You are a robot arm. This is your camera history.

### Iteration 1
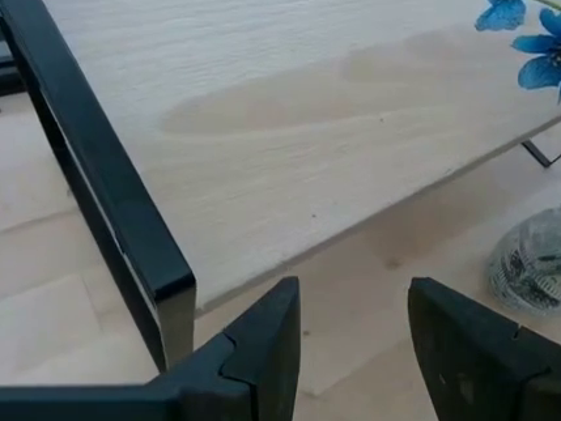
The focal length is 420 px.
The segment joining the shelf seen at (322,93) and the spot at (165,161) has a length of 7.7 centimeters.

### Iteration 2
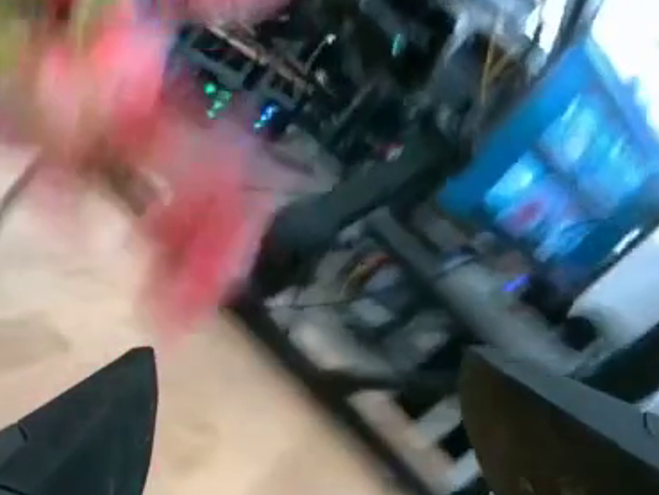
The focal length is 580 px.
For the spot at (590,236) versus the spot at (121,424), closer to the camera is the spot at (121,424).
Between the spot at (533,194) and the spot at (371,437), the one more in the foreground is the spot at (371,437).
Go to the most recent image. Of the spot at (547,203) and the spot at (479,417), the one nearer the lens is the spot at (479,417).
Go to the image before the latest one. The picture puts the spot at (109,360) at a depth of 25.5 centimeters.
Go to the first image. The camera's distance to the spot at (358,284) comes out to 30.9 centimeters.
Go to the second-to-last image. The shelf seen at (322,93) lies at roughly 18.9 centimeters from the camera.
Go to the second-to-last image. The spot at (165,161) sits 15.6 centimeters from the camera.
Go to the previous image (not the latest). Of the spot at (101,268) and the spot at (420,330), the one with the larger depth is the spot at (101,268).
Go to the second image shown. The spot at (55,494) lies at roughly 6.0 centimeters from the camera.
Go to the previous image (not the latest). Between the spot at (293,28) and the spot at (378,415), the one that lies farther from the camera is the spot at (378,415).
